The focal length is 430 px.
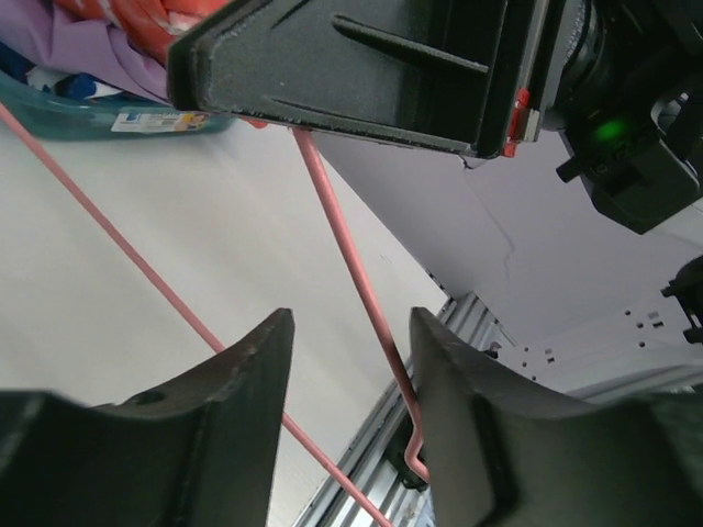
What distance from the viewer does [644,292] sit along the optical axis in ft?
2.245

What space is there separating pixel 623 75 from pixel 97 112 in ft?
1.618

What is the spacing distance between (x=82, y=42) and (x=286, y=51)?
432mm

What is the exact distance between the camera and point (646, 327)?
379mm

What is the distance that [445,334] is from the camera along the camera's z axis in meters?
0.116

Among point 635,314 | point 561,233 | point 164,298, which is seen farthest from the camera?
point 561,233

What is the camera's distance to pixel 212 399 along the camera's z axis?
0.234ft

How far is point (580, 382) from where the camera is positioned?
1.347ft

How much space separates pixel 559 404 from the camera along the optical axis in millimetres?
68

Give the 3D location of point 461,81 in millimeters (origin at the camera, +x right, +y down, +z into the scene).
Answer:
(29, -48, 116)

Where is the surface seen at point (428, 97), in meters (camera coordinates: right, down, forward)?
(0.021, -0.045, 0.119)

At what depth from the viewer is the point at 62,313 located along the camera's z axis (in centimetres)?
40.1

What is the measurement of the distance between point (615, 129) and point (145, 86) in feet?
1.393

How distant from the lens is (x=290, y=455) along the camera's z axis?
1.495 feet

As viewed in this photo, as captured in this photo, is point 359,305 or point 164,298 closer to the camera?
point 164,298

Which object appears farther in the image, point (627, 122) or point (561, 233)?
point (561, 233)

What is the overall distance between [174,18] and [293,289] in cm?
33.5

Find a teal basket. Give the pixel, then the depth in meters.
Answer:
(110, 119), 0.490 meters
